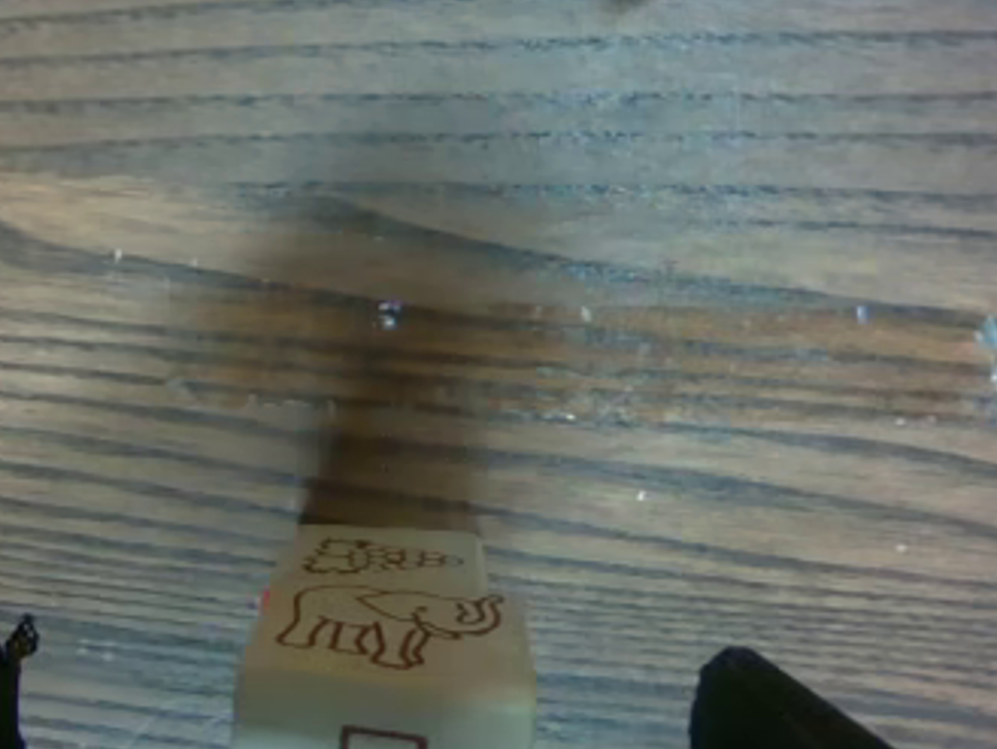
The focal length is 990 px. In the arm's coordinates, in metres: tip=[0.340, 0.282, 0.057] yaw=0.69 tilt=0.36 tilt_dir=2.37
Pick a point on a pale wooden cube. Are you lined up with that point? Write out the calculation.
Pale wooden cube: pixel (386, 689)
Spot straight below the gripper: (379, 698)
Offset right in the image ≈ 0.001 m
Offset up in the image ≈ 0.001 m
Image right, in the arm's axes = (cos(yaw), sin(yaw)) = (cos(0.69), sin(0.69)) = (0.771, 0.637)
Image up, in the arm's axes = (-sin(yaw), cos(yaw)) = (-0.637, 0.771)
Move = offset right × image right + offset up × image up = 0.001 × (0.771, 0.637) + 0.001 × (-0.637, 0.771) = (0.000, 0.001) m
Target = tip + move = (0.340, 0.282) + (0.000, 0.001) = (0.340, 0.283) m
Distance to move = √(0.000² + 0.001²) = 0.001 m
Lined up (within 0.02 m)? 0.001 < 0.02, so yes
